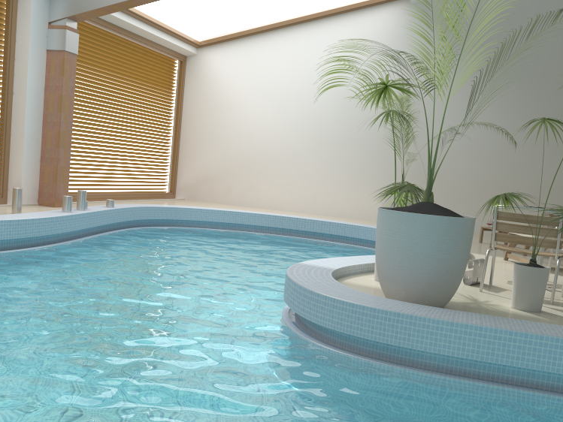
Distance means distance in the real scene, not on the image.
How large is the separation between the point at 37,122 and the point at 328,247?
456cm

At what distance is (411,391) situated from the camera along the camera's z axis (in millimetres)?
3528

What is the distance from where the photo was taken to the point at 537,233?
17.8 feet

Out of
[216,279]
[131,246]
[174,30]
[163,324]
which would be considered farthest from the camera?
[174,30]

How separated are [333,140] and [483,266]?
7546 millimetres

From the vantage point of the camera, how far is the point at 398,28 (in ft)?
42.1

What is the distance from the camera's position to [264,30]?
44.3 feet

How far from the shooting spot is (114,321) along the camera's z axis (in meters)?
4.35

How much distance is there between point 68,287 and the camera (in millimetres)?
5293

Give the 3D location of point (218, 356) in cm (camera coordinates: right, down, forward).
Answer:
(-36, 84, 381)

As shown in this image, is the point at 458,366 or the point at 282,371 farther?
the point at 458,366

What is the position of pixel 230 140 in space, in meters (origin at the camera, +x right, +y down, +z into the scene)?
(-1.07, -1.46, 13.89)

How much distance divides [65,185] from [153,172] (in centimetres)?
427

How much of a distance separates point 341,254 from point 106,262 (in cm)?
369

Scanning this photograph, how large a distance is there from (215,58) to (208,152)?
194 centimetres

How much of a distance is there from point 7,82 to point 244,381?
7090mm

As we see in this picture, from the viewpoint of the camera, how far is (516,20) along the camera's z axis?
12238mm

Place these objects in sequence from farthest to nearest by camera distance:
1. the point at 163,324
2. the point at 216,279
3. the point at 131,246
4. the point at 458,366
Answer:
the point at 131,246 > the point at 216,279 > the point at 163,324 > the point at 458,366

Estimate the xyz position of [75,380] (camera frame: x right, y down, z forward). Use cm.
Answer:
(-100, 82, 315)

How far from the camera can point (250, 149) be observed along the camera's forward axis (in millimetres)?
13764

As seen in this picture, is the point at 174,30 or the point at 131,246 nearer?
the point at 131,246

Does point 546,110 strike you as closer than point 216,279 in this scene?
No

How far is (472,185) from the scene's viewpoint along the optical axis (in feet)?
41.1
